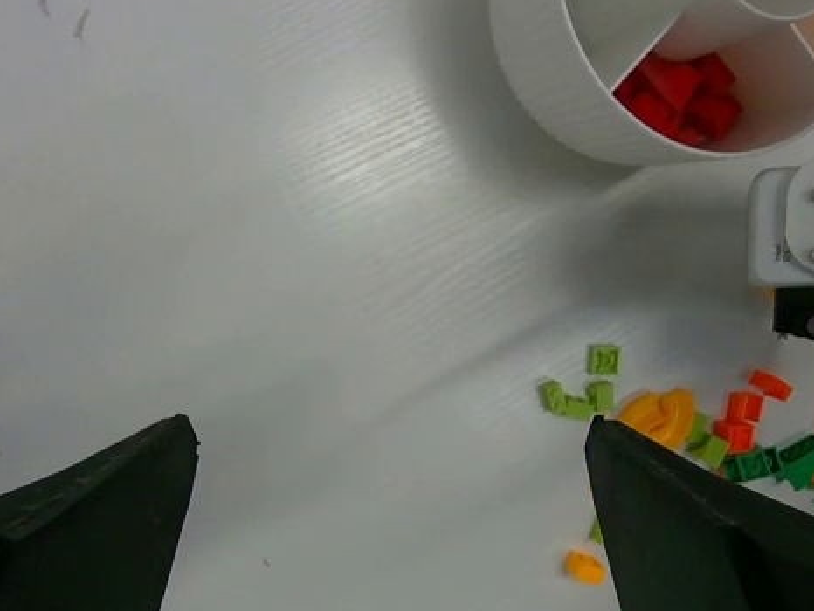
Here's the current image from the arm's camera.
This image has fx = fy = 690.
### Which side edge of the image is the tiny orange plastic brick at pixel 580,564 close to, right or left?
Right.

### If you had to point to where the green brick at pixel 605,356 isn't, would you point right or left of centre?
Left.

